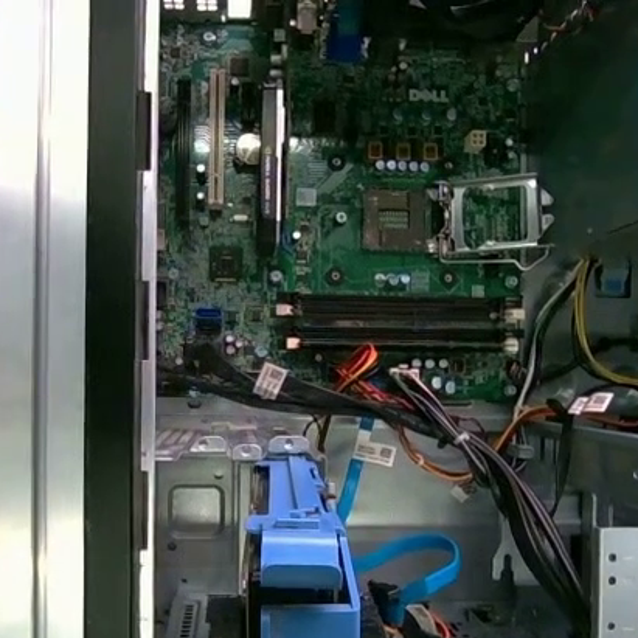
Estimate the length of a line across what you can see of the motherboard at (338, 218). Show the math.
Real span: about 20.6 cm
Endpoints: (333, 365), (345, 44)
Span in pixels = sqrt((345 - 333)^2 + (365 - 44)^2) = 321 px
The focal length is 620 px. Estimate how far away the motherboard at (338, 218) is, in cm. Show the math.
Distance from the camera = focal length * real span / span in pixels = 620 * 20.6 / 321 = 39.8 cm
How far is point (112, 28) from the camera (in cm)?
23.7
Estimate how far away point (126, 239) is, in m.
0.240
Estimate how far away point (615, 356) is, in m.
0.418
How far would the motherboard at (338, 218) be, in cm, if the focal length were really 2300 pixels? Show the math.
Distance from the camera = focal length * real span / span in pixels = 2300 * 20.6 / 321 = 147.6 cm
